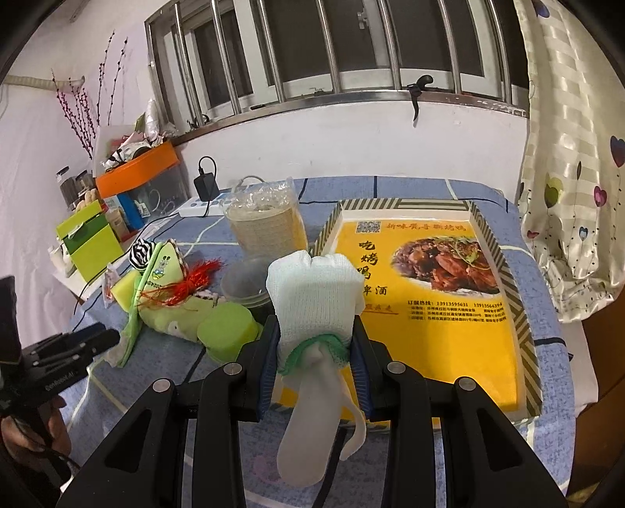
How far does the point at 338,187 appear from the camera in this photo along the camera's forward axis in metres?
0.502

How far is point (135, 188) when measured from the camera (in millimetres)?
566

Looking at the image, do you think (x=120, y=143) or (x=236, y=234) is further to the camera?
(x=120, y=143)

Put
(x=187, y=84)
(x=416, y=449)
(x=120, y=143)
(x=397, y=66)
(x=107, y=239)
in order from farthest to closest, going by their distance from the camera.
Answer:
(x=187, y=84) → (x=120, y=143) → (x=107, y=239) → (x=397, y=66) → (x=416, y=449)

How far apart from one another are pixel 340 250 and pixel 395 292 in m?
0.110

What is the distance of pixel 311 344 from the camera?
0.344 ft

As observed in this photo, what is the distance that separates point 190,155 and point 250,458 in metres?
0.793

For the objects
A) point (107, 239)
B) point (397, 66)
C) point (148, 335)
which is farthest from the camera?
point (107, 239)

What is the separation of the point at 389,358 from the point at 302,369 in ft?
0.146

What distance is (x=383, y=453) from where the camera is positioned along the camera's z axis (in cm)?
13.0

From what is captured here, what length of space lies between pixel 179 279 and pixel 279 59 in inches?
23.85

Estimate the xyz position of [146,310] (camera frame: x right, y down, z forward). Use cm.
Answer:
(-21.6, 6.3, 25.8)

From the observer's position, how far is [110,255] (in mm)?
470

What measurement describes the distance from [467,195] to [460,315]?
31.2cm

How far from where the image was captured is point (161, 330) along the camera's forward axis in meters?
0.248

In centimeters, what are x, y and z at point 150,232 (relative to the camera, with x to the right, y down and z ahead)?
(-44.9, -8.4, 56.5)

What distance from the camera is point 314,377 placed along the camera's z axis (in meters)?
0.104

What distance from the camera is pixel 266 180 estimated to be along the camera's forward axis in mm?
635

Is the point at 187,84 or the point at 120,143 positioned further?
the point at 187,84

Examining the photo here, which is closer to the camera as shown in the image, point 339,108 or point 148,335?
point 148,335

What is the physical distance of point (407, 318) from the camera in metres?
0.217

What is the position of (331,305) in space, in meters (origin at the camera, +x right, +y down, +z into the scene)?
(0.010, 0.020, 0.109)

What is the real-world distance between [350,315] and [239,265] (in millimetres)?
173
